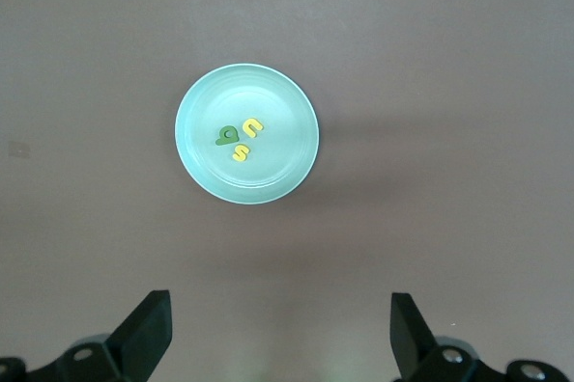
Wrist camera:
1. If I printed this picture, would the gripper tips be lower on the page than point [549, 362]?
No.
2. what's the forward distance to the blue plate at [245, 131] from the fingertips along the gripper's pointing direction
Around 37.5 centimetres.
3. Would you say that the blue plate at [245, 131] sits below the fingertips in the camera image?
No.
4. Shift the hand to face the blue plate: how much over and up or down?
Left: 7.6 centimetres, then up: 6.6 centimetres.
